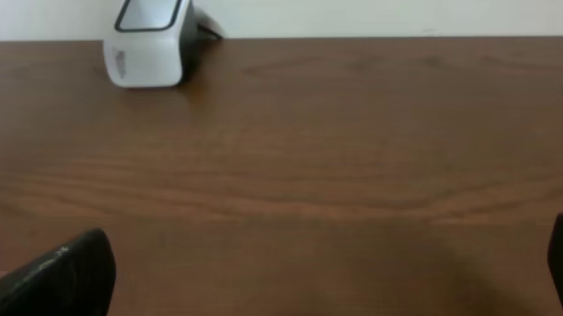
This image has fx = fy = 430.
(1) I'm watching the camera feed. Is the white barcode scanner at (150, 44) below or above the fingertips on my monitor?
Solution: Above.
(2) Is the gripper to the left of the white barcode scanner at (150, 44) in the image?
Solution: no
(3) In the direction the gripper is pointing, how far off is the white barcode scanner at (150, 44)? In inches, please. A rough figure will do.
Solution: About 15 in.
